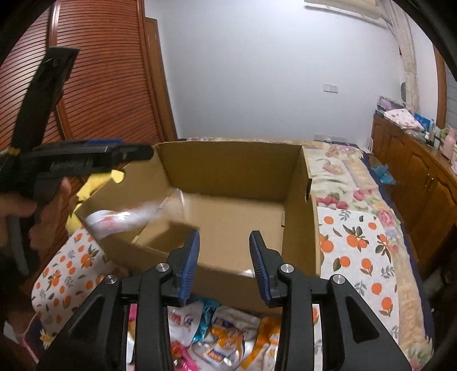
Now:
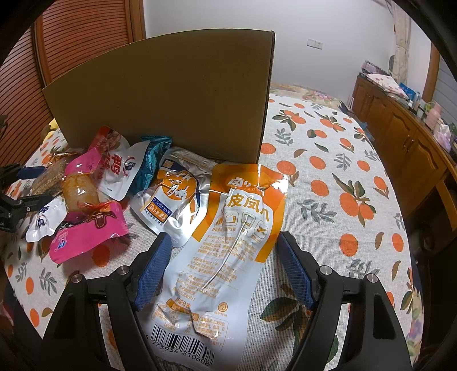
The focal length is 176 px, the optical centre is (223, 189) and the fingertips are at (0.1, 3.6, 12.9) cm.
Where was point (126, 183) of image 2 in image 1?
[189, 335]
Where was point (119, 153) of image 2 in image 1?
[177, 309]
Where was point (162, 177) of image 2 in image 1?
[216, 333]
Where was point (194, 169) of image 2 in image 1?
[240, 323]
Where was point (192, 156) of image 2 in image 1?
[237, 313]
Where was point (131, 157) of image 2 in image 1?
[188, 315]
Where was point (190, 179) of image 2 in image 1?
[238, 335]
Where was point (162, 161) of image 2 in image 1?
[214, 319]
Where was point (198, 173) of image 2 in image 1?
[243, 327]
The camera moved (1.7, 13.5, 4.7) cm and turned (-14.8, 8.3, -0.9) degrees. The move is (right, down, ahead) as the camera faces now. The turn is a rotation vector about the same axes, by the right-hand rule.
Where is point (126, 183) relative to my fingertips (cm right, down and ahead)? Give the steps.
In image 1: (189, 335)
Lens distortion: too large to triangulate
Depth ≈ 13.9 cm
Right of the camera ≈ -8.6 cm
Down from the camera ≈ -0.5 cm
From the fingertips = (right, down, depth) - fingertips = (-8.6, -0.5, 13.9) - (0.1, 3.6, 12.9) = (-8.7, -4.1, 1.0) cm
If I closed now, would that point be between the fingertips? no
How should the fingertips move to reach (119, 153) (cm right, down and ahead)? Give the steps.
In image 1: (177, 309)
Lens distortion: too large to triangulate
Depth ≈ 15.1 cm
Right of the camera ≈ -10.5 cm
Down from the camera ≈ -3.6 cm
From the fingertips = (right, down, depth) - fingertips = (-10.5, -3.6, 15.1) - (0.1, 3.6, 12.9) = (-10.6, -7.2, 2.2) cm
If I closed now, would that point be between the fingertips? no
